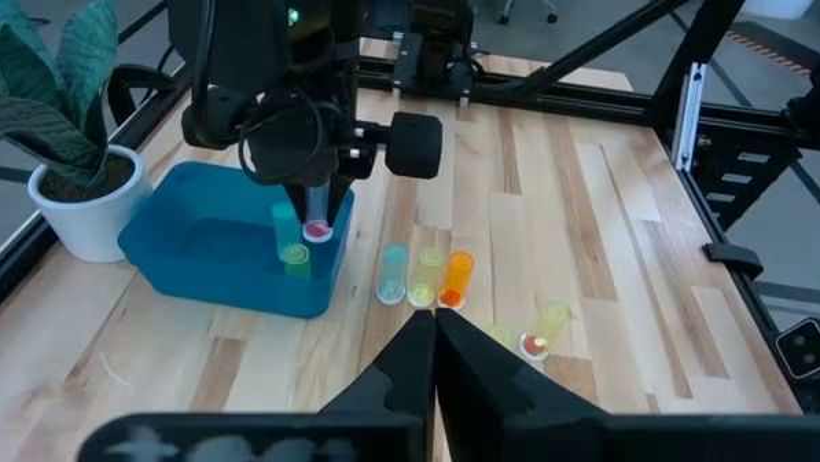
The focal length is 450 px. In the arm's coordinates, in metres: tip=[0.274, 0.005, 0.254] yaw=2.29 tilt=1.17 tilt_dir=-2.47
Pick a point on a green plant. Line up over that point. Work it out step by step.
Green plant: pixel (73, 206)
Going straight down, the gripper lands: below the image
Offset right in the image ≈ -0.272 m
Offset up in the image ≈ 0.233 m
Image right, in the arm's axes = (cos(yaw), sin(yaw)) = (cos(2.29), sin(2.29)) = (-0.659, 0.752)
Image up, in the arm's axes = (-sin(yaw), cos(yaw)) = (-0.752, -0.659)
Move = offset right * image right + offset up * image up = -0.272 * (-0.659, 0.752) + 0.233 * (-0.752, -0.659) = (0.004, -0.358) m
New position = tip + move = (0.274, 0.005) + (0.004, -0.358) = (0.278, -0.353) m
Length of the move = sqrt(0.004^2 + (-0.358)^2) = 0.358 m
Lined up to begin with (within 0.02 m)? 0.358 >= 0.02, so no
